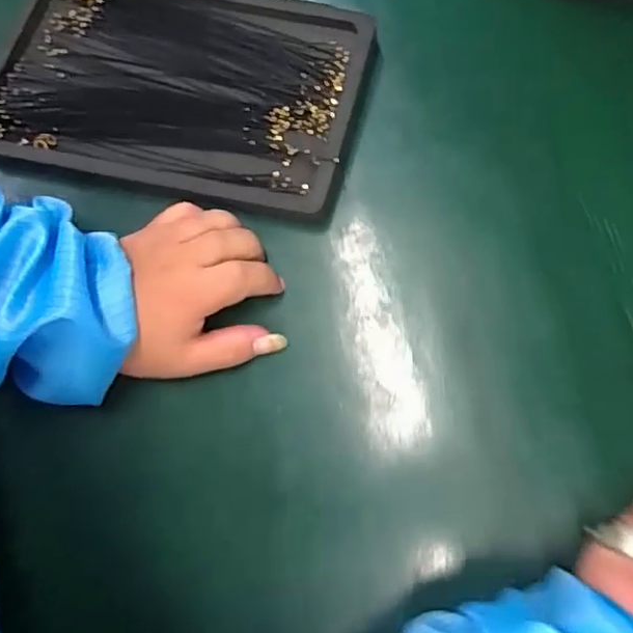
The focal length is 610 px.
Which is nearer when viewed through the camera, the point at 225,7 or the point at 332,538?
the point at 332,538

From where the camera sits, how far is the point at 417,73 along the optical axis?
16.06 inches

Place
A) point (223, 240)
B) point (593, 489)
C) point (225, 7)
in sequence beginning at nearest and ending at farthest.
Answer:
point (593, 489), point (223, 240), point (225, 7)

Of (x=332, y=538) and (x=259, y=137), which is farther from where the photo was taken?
(x=259, y=137)

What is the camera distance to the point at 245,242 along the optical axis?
0.371 metres

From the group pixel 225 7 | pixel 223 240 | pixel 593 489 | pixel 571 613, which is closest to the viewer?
pixel 571 613

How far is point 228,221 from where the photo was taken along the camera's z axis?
376 millimetres

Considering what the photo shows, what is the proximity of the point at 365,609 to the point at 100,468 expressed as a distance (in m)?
0.162

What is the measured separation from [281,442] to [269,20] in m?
0.286

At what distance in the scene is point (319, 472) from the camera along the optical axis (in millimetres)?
365

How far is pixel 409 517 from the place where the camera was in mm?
351

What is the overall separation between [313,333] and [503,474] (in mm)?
136

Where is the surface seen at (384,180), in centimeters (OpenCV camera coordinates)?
(4.6, -9.2, 39.5)

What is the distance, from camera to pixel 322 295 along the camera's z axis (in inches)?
14.97

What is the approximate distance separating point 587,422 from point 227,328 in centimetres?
21.4

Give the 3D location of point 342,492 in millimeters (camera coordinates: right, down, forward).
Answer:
(18, 96, 360)

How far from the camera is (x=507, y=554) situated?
332 millimetres

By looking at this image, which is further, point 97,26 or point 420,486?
point 97,26

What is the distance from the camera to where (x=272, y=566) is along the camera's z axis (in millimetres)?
352

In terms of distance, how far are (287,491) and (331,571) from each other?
0.154ft

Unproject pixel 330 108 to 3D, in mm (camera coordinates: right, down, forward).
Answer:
(10, -139, 395)

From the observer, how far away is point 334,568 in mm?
349

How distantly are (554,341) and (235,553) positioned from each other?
0.694ft
